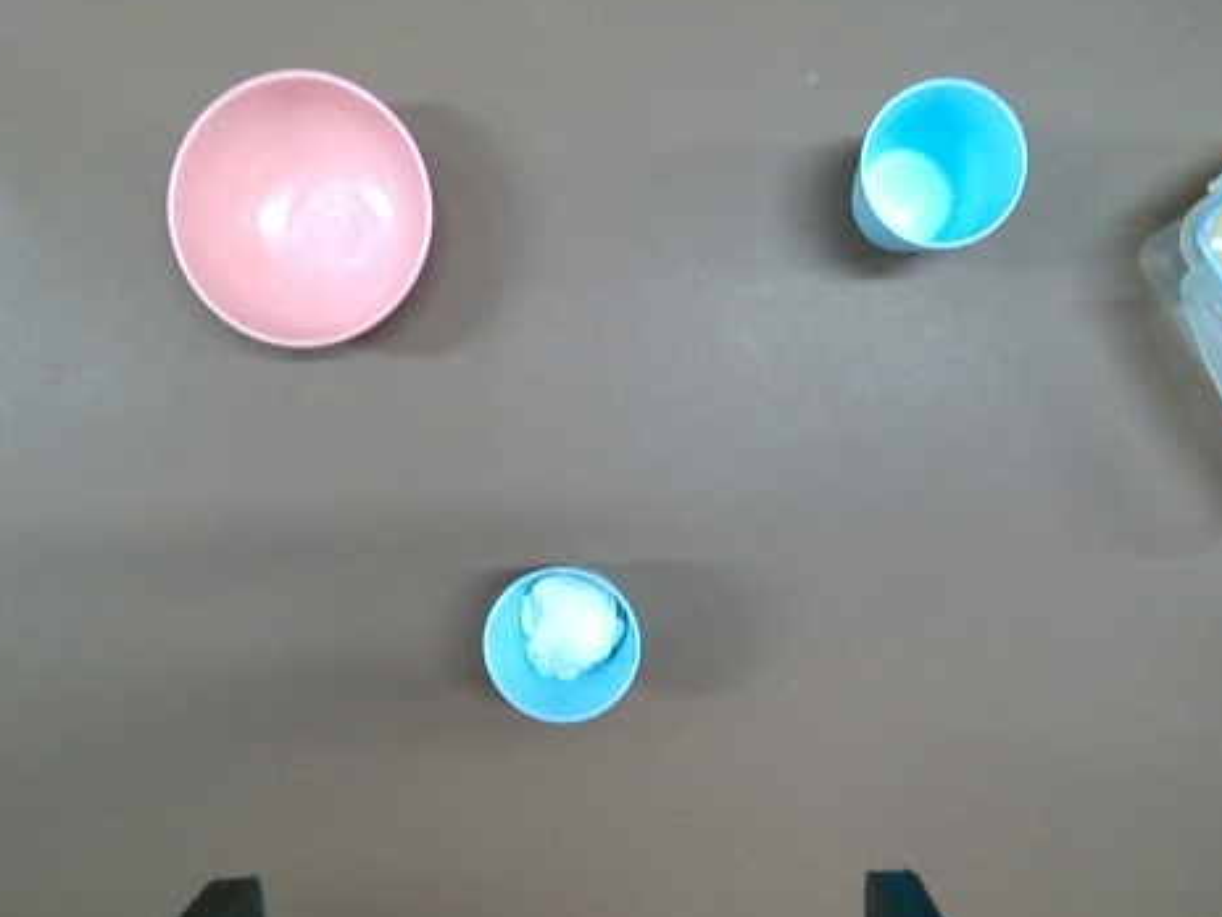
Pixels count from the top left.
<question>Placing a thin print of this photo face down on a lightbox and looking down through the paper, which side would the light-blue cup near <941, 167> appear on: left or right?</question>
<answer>left</answer>
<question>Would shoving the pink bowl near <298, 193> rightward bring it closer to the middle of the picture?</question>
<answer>yes</answer>
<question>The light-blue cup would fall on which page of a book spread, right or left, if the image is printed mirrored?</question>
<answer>left</answer>
